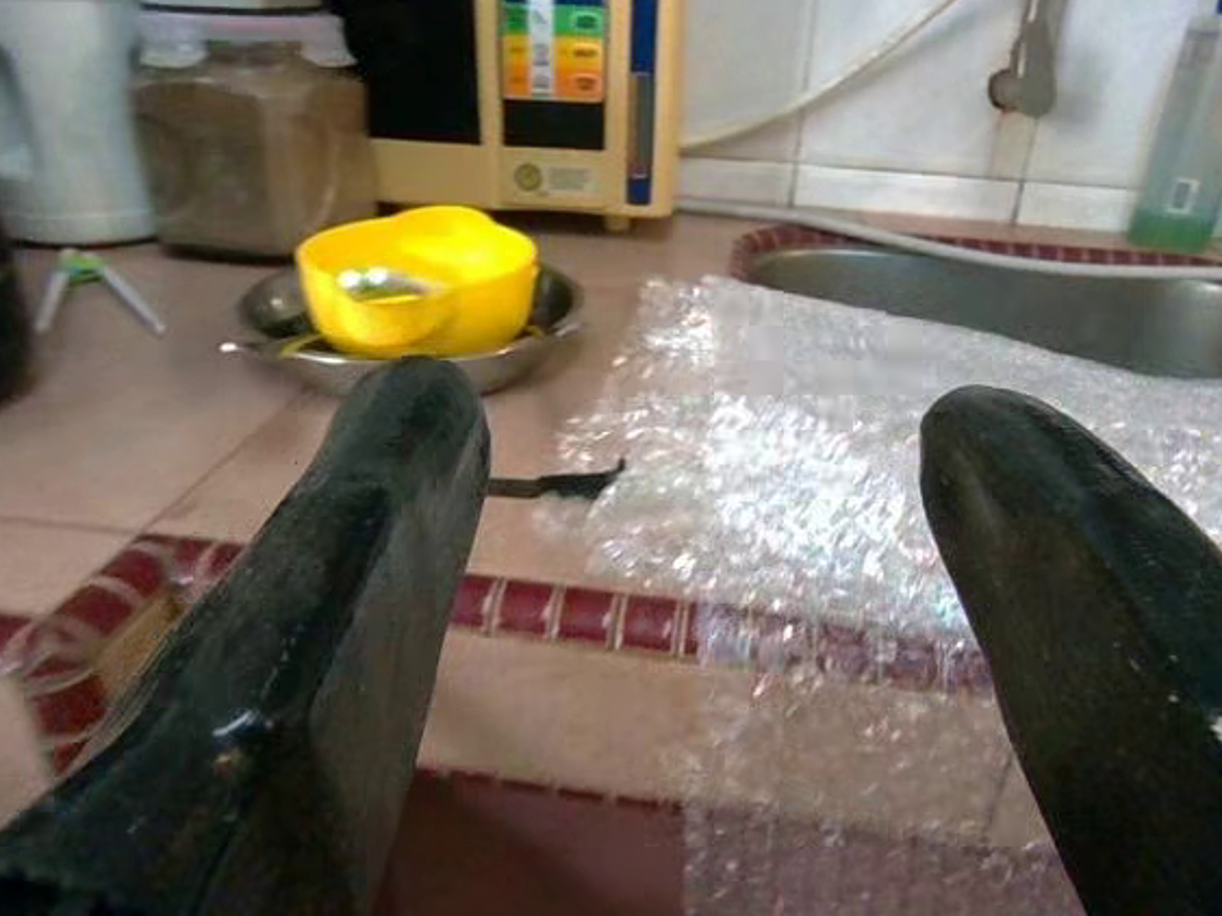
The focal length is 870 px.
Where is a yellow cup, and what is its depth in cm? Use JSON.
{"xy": [443, 252], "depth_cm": 45.8}
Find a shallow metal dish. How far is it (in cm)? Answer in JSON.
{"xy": [281, 335], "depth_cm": 39.5}
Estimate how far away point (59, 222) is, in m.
0.548
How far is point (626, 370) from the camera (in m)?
0.357
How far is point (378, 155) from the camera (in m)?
0.609
